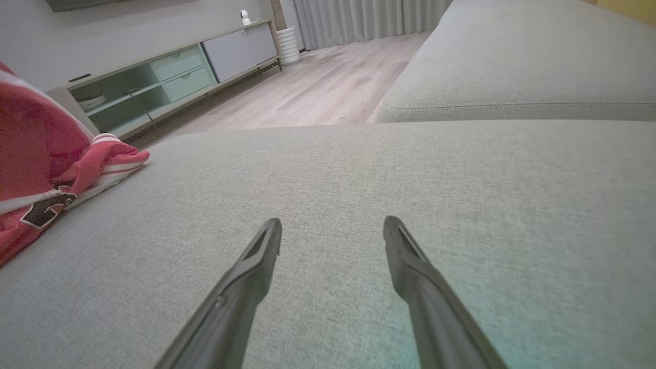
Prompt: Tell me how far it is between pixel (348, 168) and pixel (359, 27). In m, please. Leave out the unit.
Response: 3.734

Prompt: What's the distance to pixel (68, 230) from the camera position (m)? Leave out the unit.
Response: 0.278

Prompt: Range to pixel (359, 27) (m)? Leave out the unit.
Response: 3.192

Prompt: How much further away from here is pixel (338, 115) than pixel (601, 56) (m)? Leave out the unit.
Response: 1.026

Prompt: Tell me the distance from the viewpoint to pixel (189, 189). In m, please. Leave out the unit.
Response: 0.273

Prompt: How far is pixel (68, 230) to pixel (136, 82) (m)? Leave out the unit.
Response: 1.934

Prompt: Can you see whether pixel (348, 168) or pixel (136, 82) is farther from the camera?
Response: pixel (136, 82)

